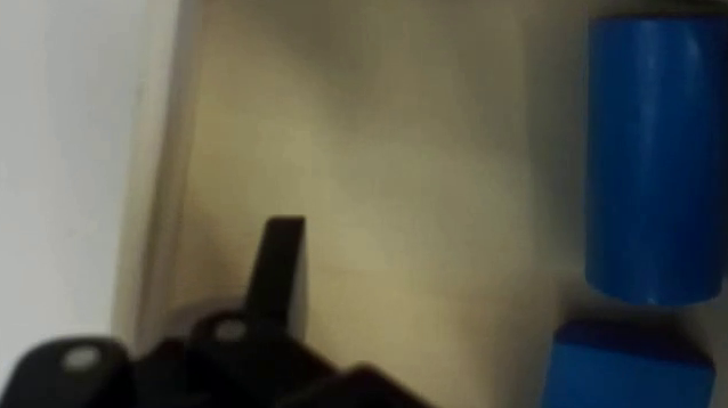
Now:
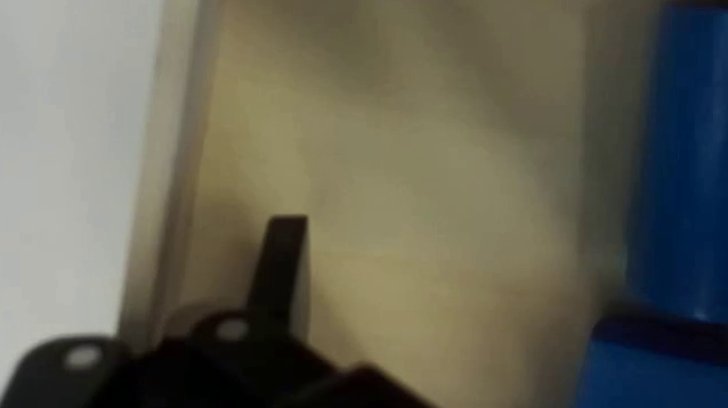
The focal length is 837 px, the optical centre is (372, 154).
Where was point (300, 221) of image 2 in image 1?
on the gripper
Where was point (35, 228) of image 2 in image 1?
[78, 223]
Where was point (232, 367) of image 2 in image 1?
on the gripper
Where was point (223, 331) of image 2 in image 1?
on the gripper
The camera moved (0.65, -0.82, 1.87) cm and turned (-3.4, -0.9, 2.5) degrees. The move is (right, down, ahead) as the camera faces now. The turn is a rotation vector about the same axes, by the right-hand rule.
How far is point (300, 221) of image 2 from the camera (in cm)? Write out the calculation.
Same point in image 1: it moves with the camera, so can't triangulate
Estimated depth ~ 15.1 cm
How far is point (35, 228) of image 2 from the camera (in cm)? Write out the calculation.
Same point in image 1: (78, 223)
Lens distortion: small
Corrected for the turn = (78, 223) rotated by (3.4, 0.9, -2.5) degrees = (96, 185)
Parallax in x = 96 - 35 = 61 px
Pixels from centre = 96 - 372 = -276 px
Depth = (focal length * move right - pixels from centre * move ahead) / parallax = (837 * 0.65 - (-276) * 1.87) / 61 = (544.05 - (-516.12)) / 61 = 1060.17 / 61 = 17.4 cm
